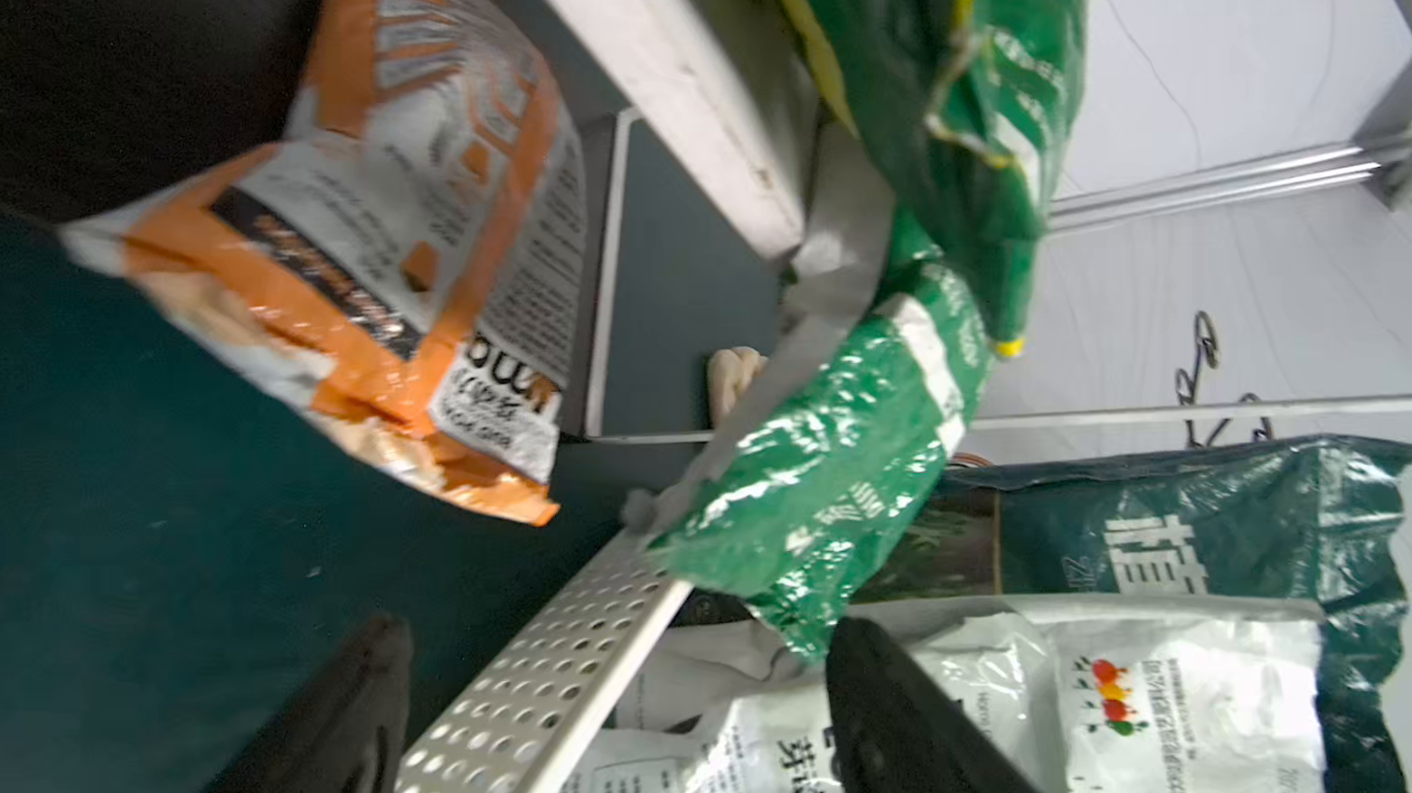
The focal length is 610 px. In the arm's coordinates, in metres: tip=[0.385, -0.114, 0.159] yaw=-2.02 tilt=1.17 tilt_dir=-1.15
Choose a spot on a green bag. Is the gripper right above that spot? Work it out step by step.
Green bag: at (1277, 517)
Spot straight below the gripper: (186, 596)
Gap right in the picture ≈ 0.285 m
Gap up in the picture ≈ 0.017 m
Picture right, in the arm's axes = (cos(yaw), sin(yaw)) = (cos(-2.02), sin(-2.02)) = (-0.434, -0.901)
Picture up, in the arm's axes = (-sin(yaw), cos(yaw)) = (0.901, -0.434)
Move = gap right × picture right + gap up × picture up = 0.285 × (-0.434, -0.901) + 0.017 × (0.901, -0.434) = (-0.108, -0.264) m
Target = tip + move = (0.385, -0.114) + (-0.108, -0.264) = (0.277, -0.378) m
Distance to move = √((-0.108)² + (-0.264)²) = 0.285 m
Lined up (within 0.02 m)? 0.285 ≥ 0.02, so no
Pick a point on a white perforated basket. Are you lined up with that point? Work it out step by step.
White perforated basket: at (494, 758)
Spot straight below the gripper: (186, 596)
Gap right in the picture ≈ 0.071 m
Gap up in the picture ≈ -0.046 m
Picture right, in the arm's axes = (cos(yaw), sin(yaw)) = (cos(-2.02), sin(-2.02)) = (-0.434, -0.901)
Picture up, in the arm's axes = (-sin(yaw), cos(yaw)) = (0.901, -0.434)
Move = gap right × picture right + gap up × picture up = 0.071 × (-0.434, -0.901) + (-0.046) × (0.901, -0.434) = (-0.072, -0.044) m
Target = tip + move = (0.385, -0.114) + (-0.072, -0.044) = (0.313, -0.158) m
Distance to move = √((-0.072)² + (-0.044)²) = 0.084 m
Lined up (within 0.02 m)? 0.084 ≥ 0.02, so no
